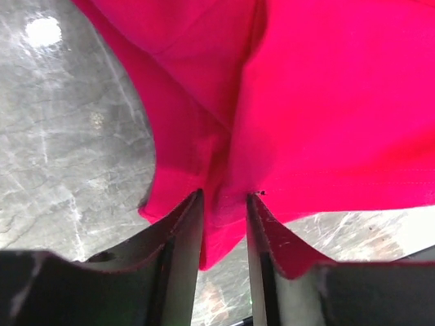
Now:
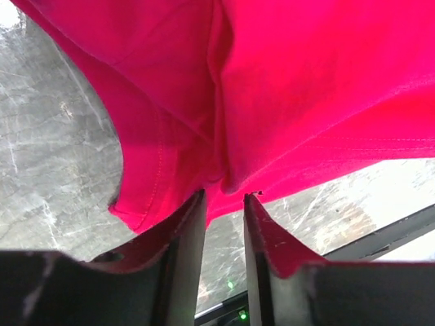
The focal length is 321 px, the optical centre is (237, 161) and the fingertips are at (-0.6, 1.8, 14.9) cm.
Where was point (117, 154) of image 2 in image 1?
[148, 149]
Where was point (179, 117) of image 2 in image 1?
[214, 115]
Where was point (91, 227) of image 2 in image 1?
[116, 227]
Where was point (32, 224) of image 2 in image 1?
[57, 219]
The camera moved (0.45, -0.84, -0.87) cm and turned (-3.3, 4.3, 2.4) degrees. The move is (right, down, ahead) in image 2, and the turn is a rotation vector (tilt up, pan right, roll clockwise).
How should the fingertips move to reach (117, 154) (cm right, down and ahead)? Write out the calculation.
Match in image 1: (148, 149)
Lens distortion: small
With the camera's turn undone = (148, 149) rotated by (3.3, -4.3, -2.4) degrees = (120, 134)
Parallax in y = 134 − 154 = -20 px
Pixels from centre = 134 − 161 = -27 px
Depth = (focal length × move down − pixels from centre × move ahead) / parallax = (321 × (-0.84) − (-27) × (-0.87)) / (-20) = (-269.64 − 23.49) / (-20) = -293.13 / (-20) = 14.7 cm
Right of the camera = (x − centre x) × depth / focal length = (117 − 237) × 14.7 / 321 = -5.5 cm
Down from the camera = (y − centre y) × depth / focal length = (154 − 161) × 14.7 / 321 = -0.3 cm
From the fingertips = (right, down, depth) − fingertips = (-5.5, -0.3, 14.7) − (-0.6, 1.8, 14.9) = (-4.9, -2.1, -0.2) cm
Would the fingertips close on that exact spot? maybe
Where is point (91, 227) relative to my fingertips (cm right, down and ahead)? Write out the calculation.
Match in image 1: (116, 227)
Lens distortion: small
With the camera's turn undone = (116, 227) rotated by (3.3, -4.3, -2.4) degrees = (92, 215)
Parallax in y = 215 − 227 = -12 px
Pixels from centre = 215 − 161 = 54 px
Depth = (focal length × move down − pixels from centre × move ahead) / parallax = (321 × (-0.84) − 54 × (-0.87)) / (-12) = (-269.64 − (-46.98)) / (-12) = -222.66 / (-12) = 18.6 cm
Right of the camera = (x − centre x) × depth / focal length = (91 − 237) × 18.6 / 321 = -8.5 cm
Down from the camera = (y − centre y) × depth / focal length = (227 − 161) × 18.6 / 321 = 3.8 cm
From the fingertips = (right, down, depth) − fingertips = (-8.5, 3.8, 18.6) − (-0.6, 1.8, 14.9) = (-7.9, 2.0, 3.7) cm
Would the fingertips close on that exact spot? no
